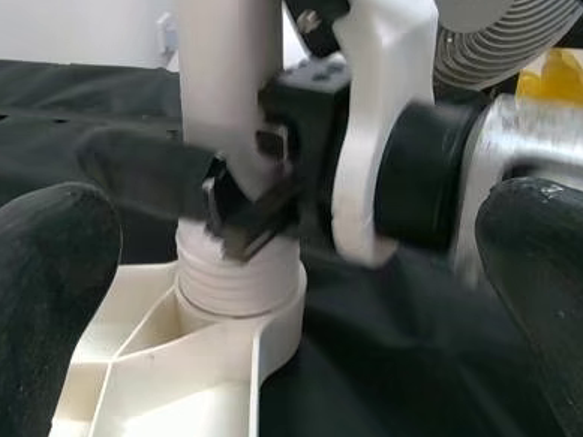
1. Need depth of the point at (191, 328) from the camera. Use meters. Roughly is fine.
0.25 m.
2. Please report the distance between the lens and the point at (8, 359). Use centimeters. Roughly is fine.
6 cm.
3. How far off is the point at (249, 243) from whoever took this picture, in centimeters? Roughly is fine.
20 cm.
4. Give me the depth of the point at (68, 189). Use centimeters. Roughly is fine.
9 cm.
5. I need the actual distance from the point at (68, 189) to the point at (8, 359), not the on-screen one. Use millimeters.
32 mm.
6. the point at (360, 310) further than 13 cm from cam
Yes.
